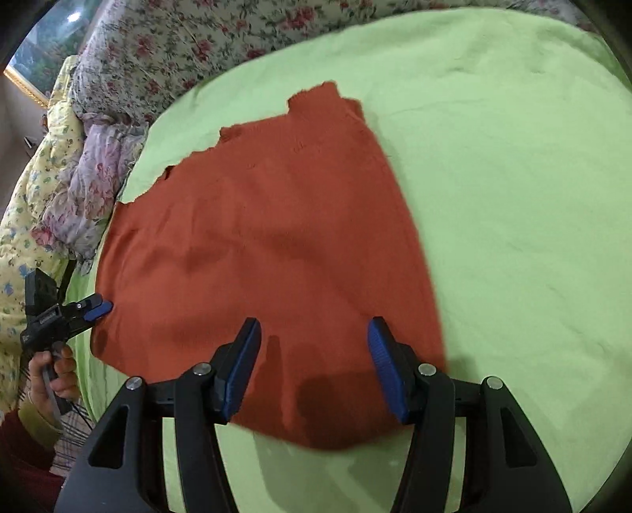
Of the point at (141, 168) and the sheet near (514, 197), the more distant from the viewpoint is the point at (141, 168).
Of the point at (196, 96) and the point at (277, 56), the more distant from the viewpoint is the point at (196, 96).
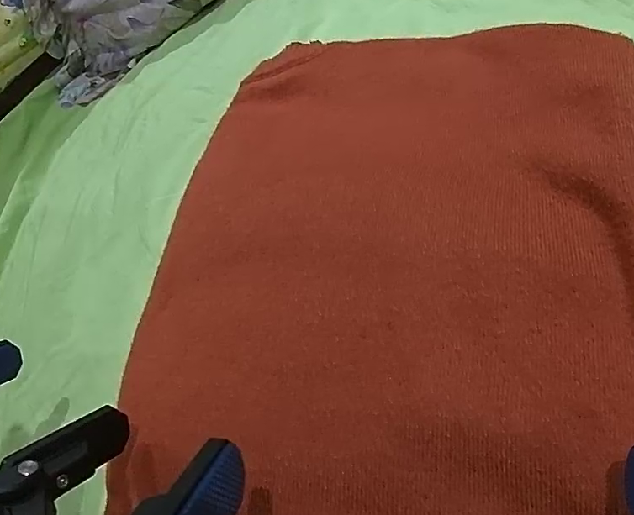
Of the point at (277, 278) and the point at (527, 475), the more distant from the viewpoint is the point at (277, 278).
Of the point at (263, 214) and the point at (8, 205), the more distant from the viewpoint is the point at (8, 205).
